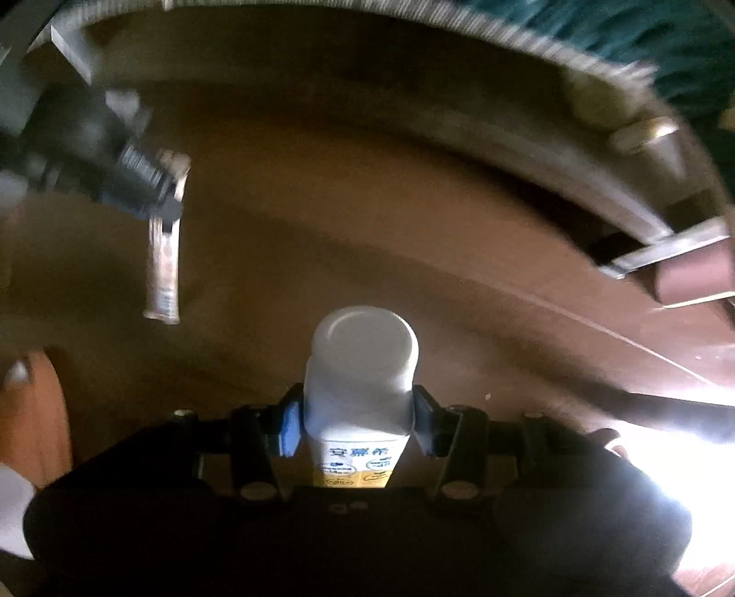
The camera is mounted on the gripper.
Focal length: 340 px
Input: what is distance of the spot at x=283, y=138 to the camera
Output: 285 mm
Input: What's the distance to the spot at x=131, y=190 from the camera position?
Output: 114 mm
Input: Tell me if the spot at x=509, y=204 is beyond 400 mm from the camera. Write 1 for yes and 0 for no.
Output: 0
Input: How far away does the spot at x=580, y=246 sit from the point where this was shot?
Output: 279 mm
